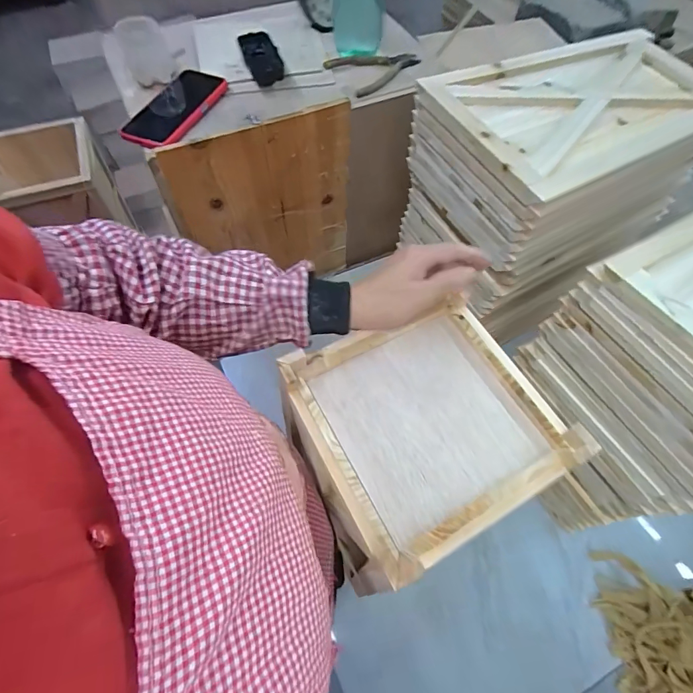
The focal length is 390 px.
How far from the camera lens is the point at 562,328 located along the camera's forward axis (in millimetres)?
450

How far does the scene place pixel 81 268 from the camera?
28.1cm

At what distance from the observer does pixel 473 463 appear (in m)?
0.333

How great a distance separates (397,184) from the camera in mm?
801

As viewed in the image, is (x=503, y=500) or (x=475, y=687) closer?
(x=503, y=500)

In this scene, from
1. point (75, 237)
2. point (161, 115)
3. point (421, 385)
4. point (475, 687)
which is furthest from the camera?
point (161, 115)

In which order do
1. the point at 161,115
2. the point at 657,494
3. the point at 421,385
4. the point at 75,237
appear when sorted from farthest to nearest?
the point at 161,115, the point at 657,494, the point at 421,385, the point at 75,237

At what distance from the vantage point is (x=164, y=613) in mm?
152

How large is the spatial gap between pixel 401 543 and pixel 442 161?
453 mm

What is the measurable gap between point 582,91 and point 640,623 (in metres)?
0.727

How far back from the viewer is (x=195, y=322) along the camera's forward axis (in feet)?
1.133

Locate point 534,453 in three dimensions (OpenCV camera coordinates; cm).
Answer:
(16.2, 9.2, 33.5)

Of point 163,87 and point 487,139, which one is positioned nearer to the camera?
point 487,139

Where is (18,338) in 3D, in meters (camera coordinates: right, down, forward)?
(-0.150, -0.003, 0.179)

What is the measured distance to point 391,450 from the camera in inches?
13.44

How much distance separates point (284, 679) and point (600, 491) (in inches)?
20.55

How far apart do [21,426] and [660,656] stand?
0.760 meters

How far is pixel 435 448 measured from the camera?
1.119ft

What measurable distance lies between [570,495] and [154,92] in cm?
85.8

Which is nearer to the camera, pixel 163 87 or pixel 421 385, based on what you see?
pixel 421 385

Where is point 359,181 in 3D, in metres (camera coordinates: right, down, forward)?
(0.026, -0.334, 0.787)

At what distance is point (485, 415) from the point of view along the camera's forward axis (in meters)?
0.354

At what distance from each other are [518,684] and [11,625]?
663 mm
